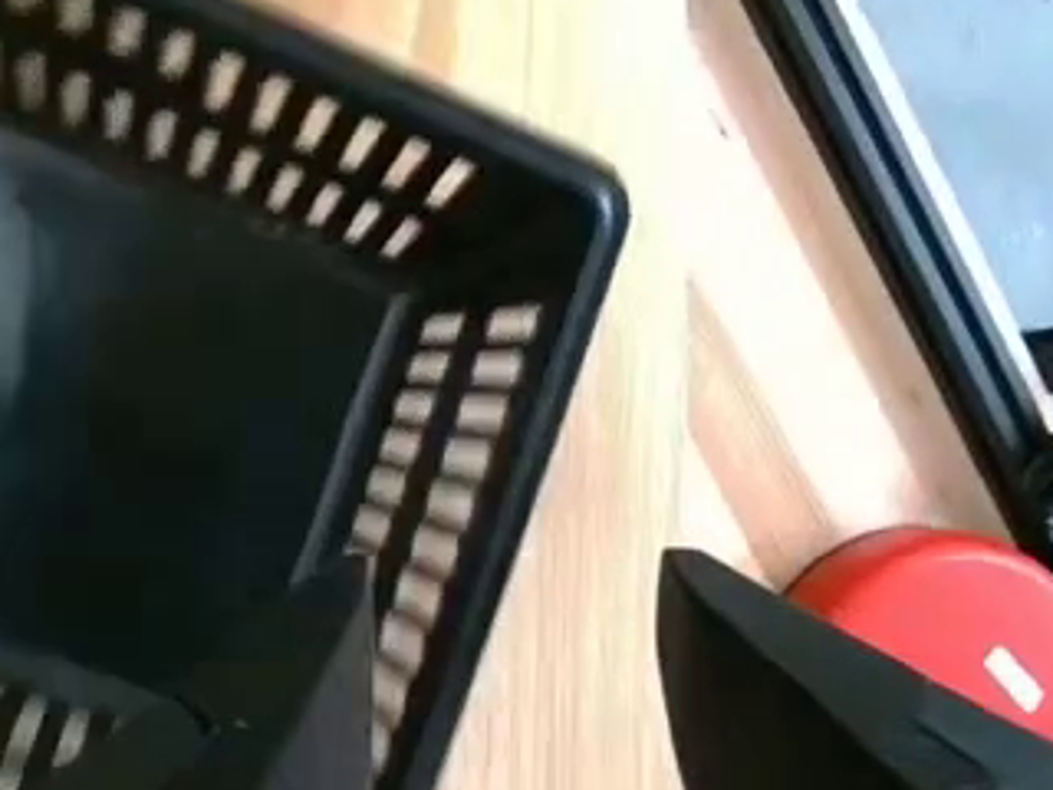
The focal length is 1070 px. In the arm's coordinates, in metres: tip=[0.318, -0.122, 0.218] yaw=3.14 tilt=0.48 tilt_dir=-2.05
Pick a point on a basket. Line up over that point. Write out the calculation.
Basket: at (284, 258)
Spot straight below the gripper: (384, 551)
Gap right in the image ~ -0.016 m
Gap up in the image ~ 0.059 m
Image right, in the arm's axes = (cos(yaw), sin(yaw)) = (cos(3.14), sin(3.14)) = (-1.000, 0.002)
Image up, in the arm's axes = (-sin(yaw), cos(yaw)) = (-0.002, -1.000)
Move = gap right * image right + gap up * image up = -0.016 * (-1.000, 0.002) + 0.059 * (-0.002, -1.000) = (0.016, -0.059) m
New position = tip + move = (0.318, -0.122) + (0.016, -0.059) = (0.334, -0.181) m
Length of the move = sqrt(0.016**2 + (-0.059)**2) = 0.061 m
Already lined up (within 0.02 m)? 0.061 >= 0.02, so no
